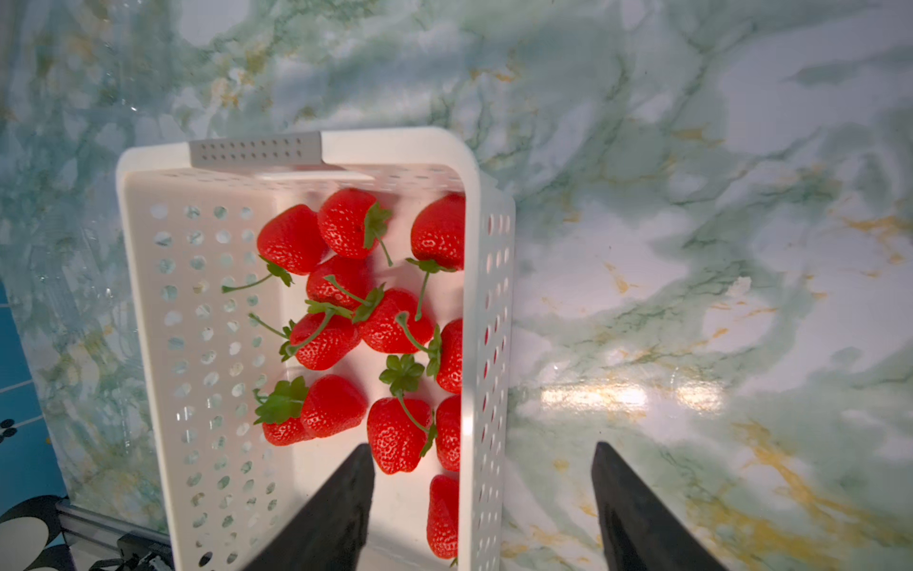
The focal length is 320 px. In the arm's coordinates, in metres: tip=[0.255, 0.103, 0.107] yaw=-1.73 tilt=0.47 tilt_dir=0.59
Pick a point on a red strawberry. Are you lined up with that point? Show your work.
Red strawberry: pixel (445, 486)
Going straight down, the gripper lands at: (530, 351)
Offset right in the image ≈ -0.053 m
Offset up in the image ≈ -0.088 m
Image right, in the arm's axes = (cos(yaw), sin(yaw)) = (cos(-1.73), sin(-1.73)) = (-0.159, -0.987)
Image up, in the arm's axes = (-sin(yaw), cos(yaw)) = (0.987, -0.159)
Move = offset right × image right + offset up × image up = -0.053 × (-0.159, -0.987) + (-0.088) × (0.987, -0.159) = (-0.078, 0.066) m
Target = tip + move = (0.255, 0.103) + (-0.078, 0.066) = (0.177, 0.169) m
Distance to move = √((-0.078)² + 0.066²) = 0.102 m
Lined up (within 0.02 m)? 0.102 ≥ 0.02, so no
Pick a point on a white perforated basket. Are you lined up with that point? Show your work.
White perforated basket: pixel (201, 193)
Going straight down, the gripper lands at: (530, 351)
Offset right in the image ≈ -0.198 m
Offset up in the image ≈ 0.087 m
Image right, in the arm's axes = (cos(yaw), sin(yaw)) = (cos(-1.73), sin(-1.73)) = (-0.159, -0.987)
Image up, in the arm's axes = (-sin(yaw), cos(yaw)) = (0.987, -0.159)
Move = offset right × image right + offset up × image up = -0.198 × (-0.159, -0.987) + 0.087 × (0.987, -0.159) = (0.117, 0.182) m
Target = tip + move = (0.255, 0.103) + (0.117, 0.182) = (0.372, 0.285) m
Distance to move = √(0.117² + 0.182²) = 0.216 m
Lined up (within 0.02 m)? 0.216 ≥ 0.02, so no
